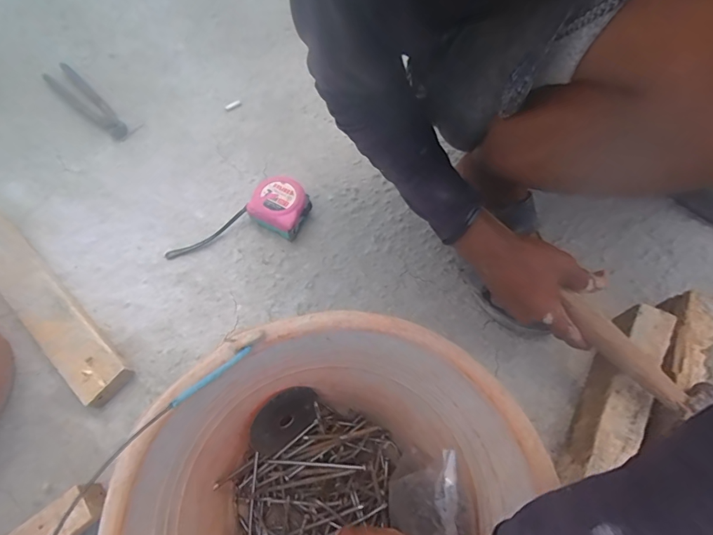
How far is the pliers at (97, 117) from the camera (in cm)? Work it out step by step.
Edge pixels: (59, 65), (128, 134)
True span parallel to the image plane ≈ 17.5 cm
Apparent span = √((128 − 59)² + (134 − 65)²) = 98 px
Focal length ≈ 400 px
Depth = focal length × true span / apparent span = 400 × 17.5 / 98 = 71.4 cm
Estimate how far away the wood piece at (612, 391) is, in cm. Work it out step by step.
Edge pixels: (645, 304), (581, 479)
True span parallel to the image plane ≈ 20.5 cm
Apparent span = √((645 − 581)² + (479 − 304)²) = 186 px
Depth = focal length × true span / apparent span = 400 × 20.5 / 186 = 44.1 cm
